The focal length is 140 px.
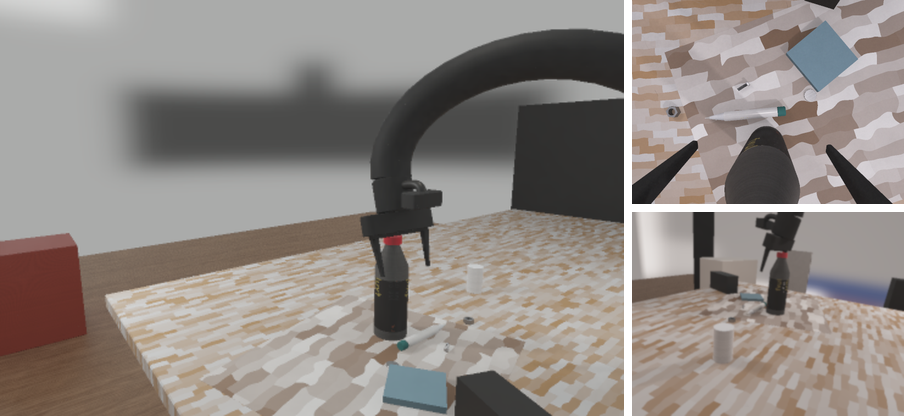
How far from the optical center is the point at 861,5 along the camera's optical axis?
0.732 feet

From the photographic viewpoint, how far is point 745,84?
0.220 metres

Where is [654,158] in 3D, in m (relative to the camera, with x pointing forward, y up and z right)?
(0.227, -0.089, -0.180)

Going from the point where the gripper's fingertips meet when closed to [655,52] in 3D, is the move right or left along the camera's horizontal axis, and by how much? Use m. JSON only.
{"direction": "left", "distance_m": 0.175}

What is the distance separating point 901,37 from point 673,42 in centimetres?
35.8

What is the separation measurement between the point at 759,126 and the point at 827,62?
0.465ft

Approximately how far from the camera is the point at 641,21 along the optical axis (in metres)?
0.229

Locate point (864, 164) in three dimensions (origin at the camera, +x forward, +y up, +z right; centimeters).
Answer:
(22.1, -9.8, 14.9)

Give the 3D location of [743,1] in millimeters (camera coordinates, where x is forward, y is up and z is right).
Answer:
(226, 160, -39)

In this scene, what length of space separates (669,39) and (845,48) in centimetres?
27.5

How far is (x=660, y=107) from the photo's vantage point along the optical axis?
227 millimetres

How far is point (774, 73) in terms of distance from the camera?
22.4 centimetres

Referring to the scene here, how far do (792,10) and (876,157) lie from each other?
0.264 metres

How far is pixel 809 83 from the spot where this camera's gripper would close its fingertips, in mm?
150

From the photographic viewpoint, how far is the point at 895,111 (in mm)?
221

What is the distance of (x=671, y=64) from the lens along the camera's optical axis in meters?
0.227

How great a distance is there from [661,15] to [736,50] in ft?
0.437

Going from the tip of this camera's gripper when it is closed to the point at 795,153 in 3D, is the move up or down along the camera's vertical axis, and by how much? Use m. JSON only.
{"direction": "down", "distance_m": 0.047}

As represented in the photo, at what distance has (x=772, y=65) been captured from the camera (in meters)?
0.225

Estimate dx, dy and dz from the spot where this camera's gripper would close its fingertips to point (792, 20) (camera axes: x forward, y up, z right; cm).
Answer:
(11.9, 16.1, 4.3)

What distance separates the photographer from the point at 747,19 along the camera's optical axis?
0.226 meters

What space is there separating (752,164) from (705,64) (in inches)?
7.37
